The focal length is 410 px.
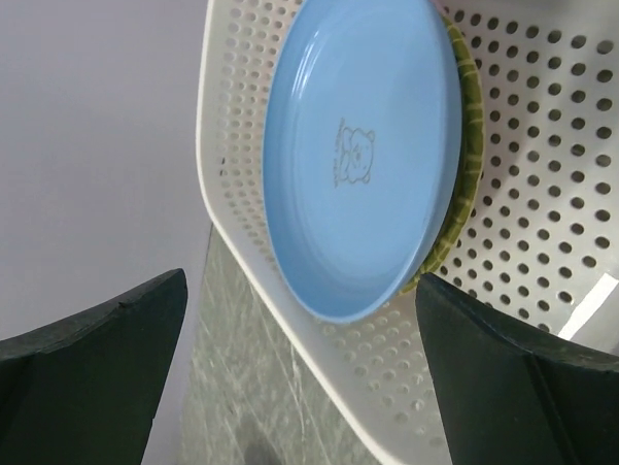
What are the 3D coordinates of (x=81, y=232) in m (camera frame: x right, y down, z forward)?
(-0.306, 0.000, 0.542)

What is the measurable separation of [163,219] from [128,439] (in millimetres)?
525

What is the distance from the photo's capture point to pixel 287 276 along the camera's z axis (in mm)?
285

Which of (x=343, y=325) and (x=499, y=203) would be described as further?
(x=343, y=325)

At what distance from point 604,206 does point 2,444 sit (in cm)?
22.0

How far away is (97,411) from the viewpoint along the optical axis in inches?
3.59

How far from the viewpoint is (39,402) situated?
7.3 centimetres

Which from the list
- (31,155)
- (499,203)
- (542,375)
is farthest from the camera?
(31,155)

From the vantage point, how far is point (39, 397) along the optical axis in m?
0.073

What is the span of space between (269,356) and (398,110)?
36.7cm

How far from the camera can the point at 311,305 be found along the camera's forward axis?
25.2cm

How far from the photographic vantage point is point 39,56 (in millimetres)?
402

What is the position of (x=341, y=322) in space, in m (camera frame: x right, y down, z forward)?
(0.017, 0.049, 0.219)

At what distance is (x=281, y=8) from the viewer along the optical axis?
334 millimetres

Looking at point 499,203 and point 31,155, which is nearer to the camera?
point 499,203

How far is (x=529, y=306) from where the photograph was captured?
211mm

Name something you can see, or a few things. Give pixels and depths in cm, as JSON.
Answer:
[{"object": "green plate", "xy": [469, 140], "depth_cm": 18.2}, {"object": "blue plate", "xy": [362, 152], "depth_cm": 24.1}, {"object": "bin", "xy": [552, 244], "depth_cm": 19.9}]

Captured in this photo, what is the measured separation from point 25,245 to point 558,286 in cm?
57.8
